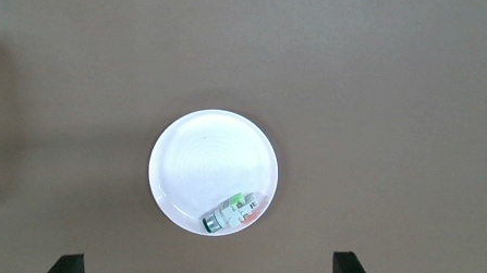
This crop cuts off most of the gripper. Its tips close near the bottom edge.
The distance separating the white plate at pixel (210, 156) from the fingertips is 44.8 cm.
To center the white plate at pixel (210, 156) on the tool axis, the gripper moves 2.2 cm to the left and 6.1 cm down.
